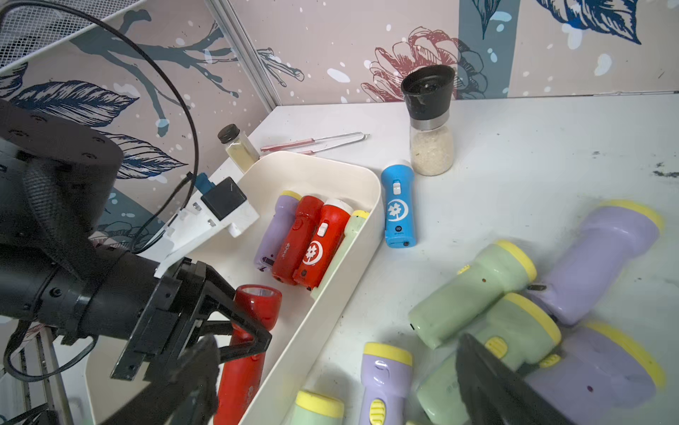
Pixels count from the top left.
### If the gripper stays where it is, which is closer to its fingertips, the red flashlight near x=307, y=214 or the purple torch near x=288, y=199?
red flashlight

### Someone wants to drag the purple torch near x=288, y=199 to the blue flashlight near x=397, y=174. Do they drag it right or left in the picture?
right

